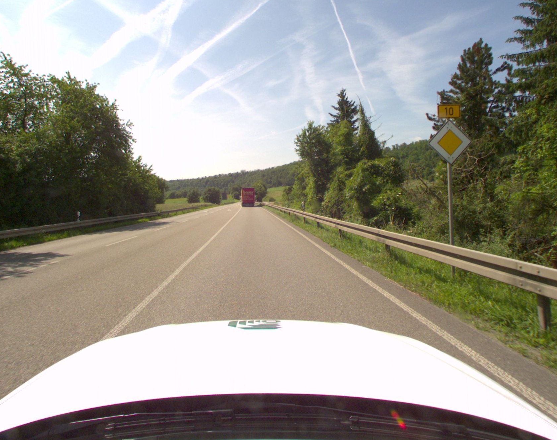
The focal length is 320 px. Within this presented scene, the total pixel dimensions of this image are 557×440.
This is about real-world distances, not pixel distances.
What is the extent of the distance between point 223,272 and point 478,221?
9.68 metres

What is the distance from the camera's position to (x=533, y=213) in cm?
992

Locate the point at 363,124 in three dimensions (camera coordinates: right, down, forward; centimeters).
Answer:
(741, -843, 2906)

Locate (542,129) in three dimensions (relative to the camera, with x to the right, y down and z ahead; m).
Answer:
(6.16, -2.13, 8.06)

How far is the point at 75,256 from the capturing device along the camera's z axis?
9.19 m

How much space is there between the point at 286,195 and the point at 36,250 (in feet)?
167

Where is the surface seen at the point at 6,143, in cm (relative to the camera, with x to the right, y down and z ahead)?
(-1399, -384, 1510)

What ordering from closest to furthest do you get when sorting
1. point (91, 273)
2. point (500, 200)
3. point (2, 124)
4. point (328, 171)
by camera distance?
point (91, 273)
point (500, 200)
point (2, 124)
point (328, 171)

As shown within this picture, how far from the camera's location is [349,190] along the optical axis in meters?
25.7

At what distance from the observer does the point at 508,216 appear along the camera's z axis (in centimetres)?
1145

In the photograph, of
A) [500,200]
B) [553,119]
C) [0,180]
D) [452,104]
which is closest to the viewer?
[452,104]

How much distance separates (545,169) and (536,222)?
1532 mm

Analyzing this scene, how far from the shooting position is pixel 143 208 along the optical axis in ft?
115

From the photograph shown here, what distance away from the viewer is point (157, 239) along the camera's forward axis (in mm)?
12685

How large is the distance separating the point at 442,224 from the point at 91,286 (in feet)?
38.0

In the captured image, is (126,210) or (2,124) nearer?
(2,124)

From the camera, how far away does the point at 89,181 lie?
22670mm

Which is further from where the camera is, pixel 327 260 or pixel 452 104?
pixel 327 260

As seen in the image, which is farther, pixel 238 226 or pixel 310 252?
pixel 238 226

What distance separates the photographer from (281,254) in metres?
9.02

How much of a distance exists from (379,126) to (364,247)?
75.8 ft

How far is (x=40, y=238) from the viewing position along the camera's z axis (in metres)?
14.2

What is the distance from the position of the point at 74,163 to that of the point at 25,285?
18.3 metres
